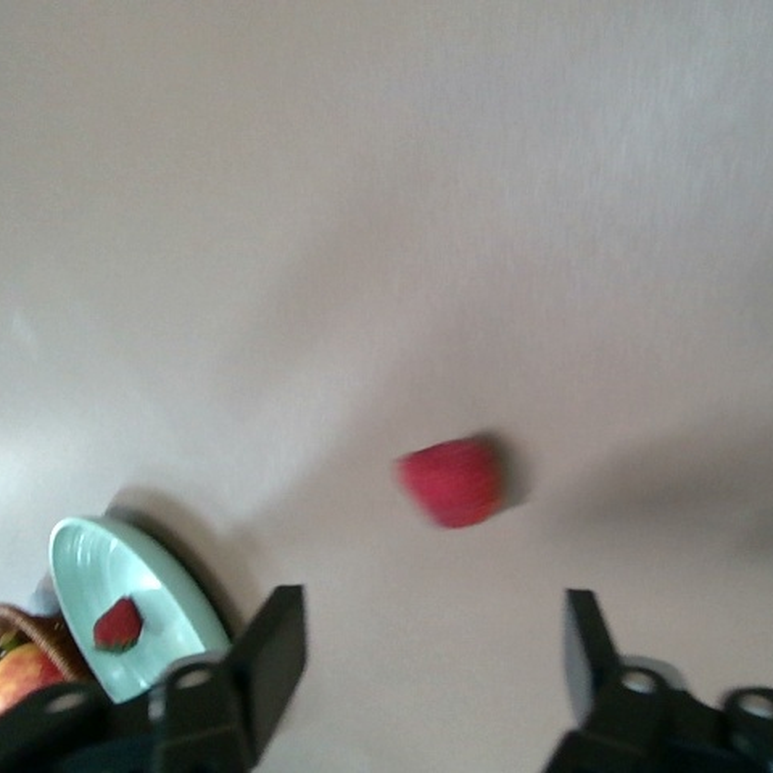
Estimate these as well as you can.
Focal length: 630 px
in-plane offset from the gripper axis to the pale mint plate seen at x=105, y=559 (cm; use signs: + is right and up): -25, -9
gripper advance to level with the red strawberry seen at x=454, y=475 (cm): 6
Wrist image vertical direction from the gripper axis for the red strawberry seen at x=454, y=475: up
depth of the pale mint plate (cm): 44
